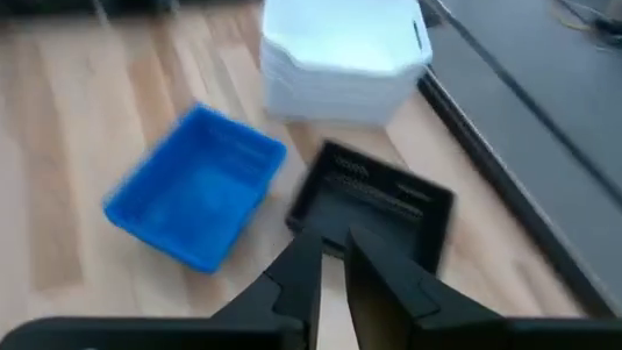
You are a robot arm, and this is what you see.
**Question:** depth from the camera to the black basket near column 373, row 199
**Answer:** Roughly 46.6 cm.

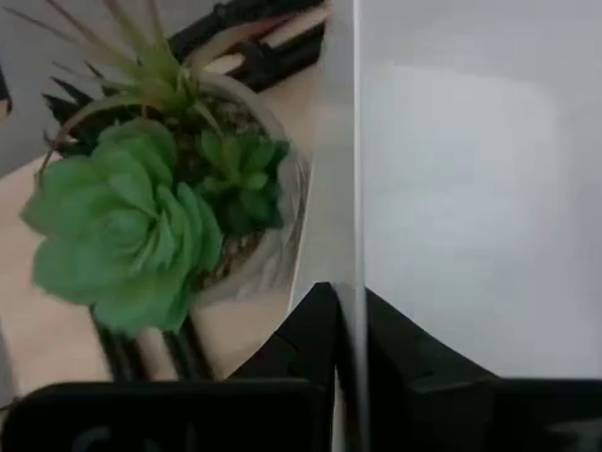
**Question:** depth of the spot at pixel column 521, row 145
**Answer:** Roughly 18.0 cm.

